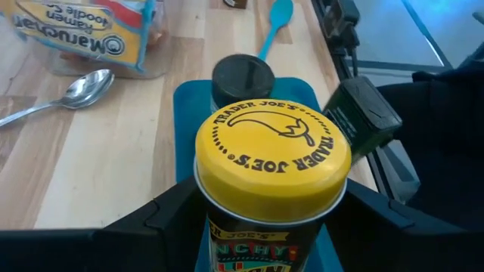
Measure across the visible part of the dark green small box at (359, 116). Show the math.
Physical size ≈ 6.4 cm
Edges: (339, 85), (379, 145)
Apparent size = √((379 − 339)² + (145 − 85)²) = 72 px
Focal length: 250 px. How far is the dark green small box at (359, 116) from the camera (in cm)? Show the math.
Distance from the camera = focal length × physical size / apparent size = 250 × 6.4 / 72 = 22.2 cm
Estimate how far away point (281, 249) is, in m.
0.08
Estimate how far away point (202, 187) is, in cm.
7.2
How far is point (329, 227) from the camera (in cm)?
9.4
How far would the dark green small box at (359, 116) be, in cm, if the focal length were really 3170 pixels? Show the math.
Distance from the camera = focal length × physical size / apparent size = 3170 × 6.4 / 72 = 281.8 cm
